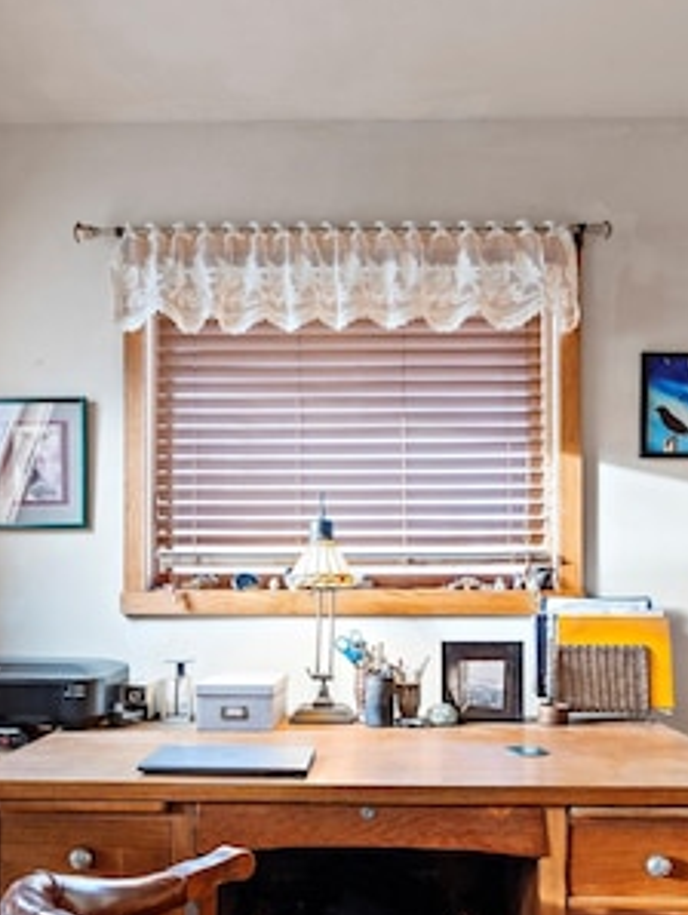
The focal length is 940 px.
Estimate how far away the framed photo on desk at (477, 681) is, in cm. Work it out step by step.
Opposite edges: (441, 681), (523, 681)
Real size ≈ 22.6 cm
Apparent size = 523 − 441 = 82 px
Depth = focal length × real size ÷ apparent size = 940 × 22.6 ÷ 82 = 259.1 cm
